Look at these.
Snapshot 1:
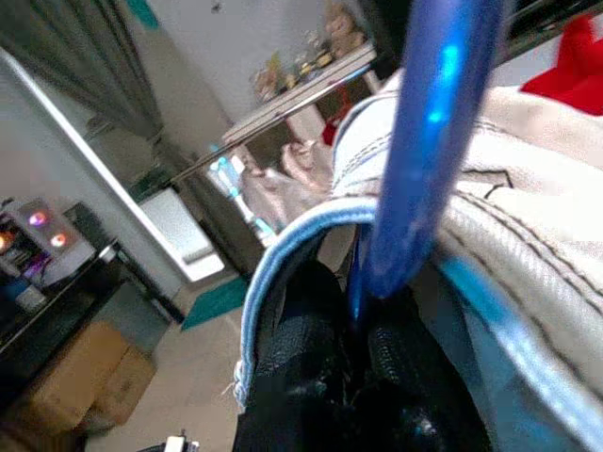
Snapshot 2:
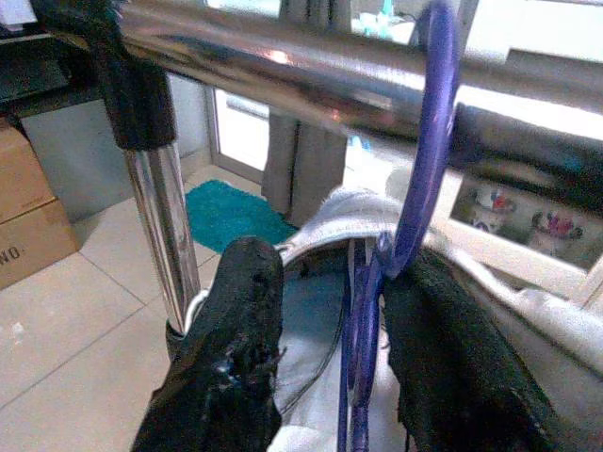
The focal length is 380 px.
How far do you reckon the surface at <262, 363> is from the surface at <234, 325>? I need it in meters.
approximately 0.008 meters
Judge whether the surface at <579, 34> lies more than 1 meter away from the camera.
nope
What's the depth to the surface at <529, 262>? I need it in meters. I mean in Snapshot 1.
approximately 0.061 meters
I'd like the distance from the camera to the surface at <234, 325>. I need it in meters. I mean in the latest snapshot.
approximately 0.065 meters
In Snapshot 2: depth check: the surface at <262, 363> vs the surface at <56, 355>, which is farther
the surface at <56, 355>
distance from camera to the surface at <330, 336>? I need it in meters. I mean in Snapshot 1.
approximately 0.065 meters
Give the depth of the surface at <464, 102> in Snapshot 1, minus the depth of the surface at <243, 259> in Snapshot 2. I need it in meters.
-0.031 meters
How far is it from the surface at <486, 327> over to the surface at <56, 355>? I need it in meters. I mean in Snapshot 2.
approximately 1.163 meters
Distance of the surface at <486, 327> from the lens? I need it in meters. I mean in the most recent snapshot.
approximately 0.065 meters
